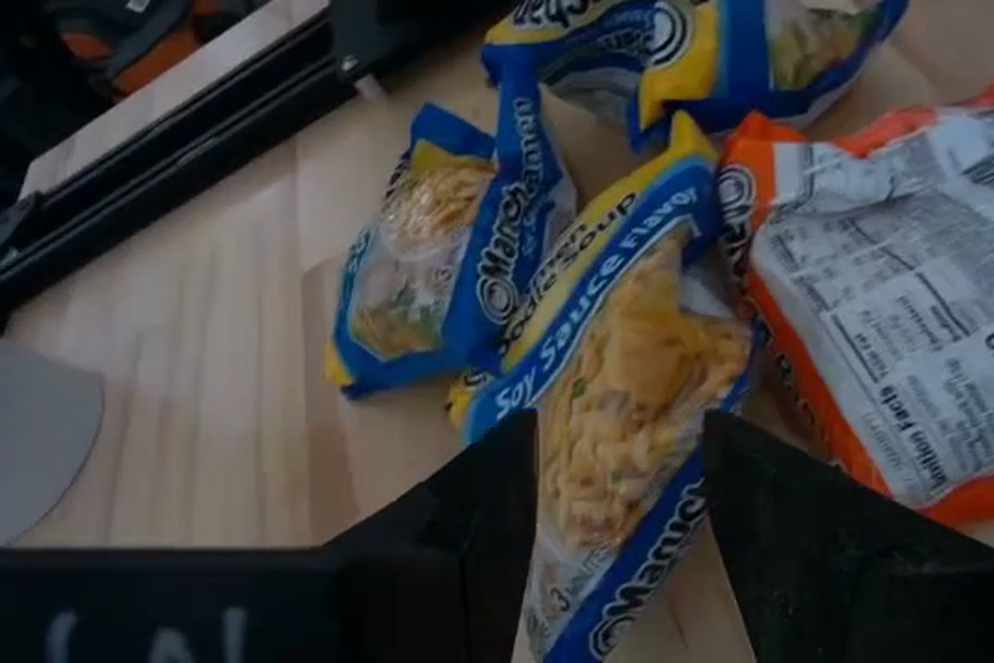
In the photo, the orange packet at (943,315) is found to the right of the gripper.
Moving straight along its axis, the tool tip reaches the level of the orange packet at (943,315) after 0.03m.
